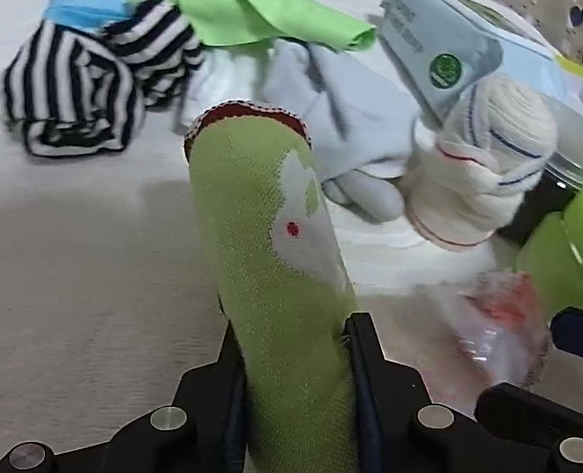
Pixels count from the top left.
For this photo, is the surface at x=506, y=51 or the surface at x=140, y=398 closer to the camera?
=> the surface at x=140, y=398
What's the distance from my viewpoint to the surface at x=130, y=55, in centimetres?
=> 17.5 cm
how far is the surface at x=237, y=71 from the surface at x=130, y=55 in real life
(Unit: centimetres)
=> 5.7 cm
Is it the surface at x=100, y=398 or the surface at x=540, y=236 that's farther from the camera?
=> the surface at x=540, y=236
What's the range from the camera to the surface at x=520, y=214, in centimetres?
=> 21.4 cm
